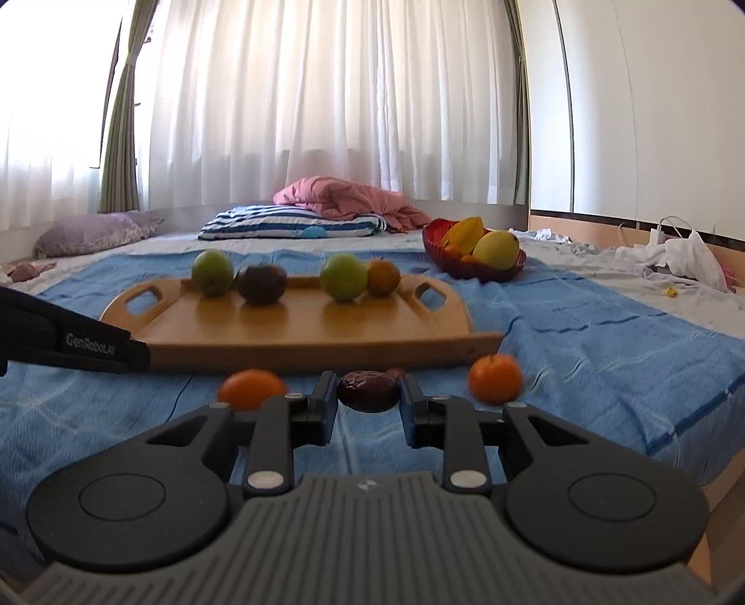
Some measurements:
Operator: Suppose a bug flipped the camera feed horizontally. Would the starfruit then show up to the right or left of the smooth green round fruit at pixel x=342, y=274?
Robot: left
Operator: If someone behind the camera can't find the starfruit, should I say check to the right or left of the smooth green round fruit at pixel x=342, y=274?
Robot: right
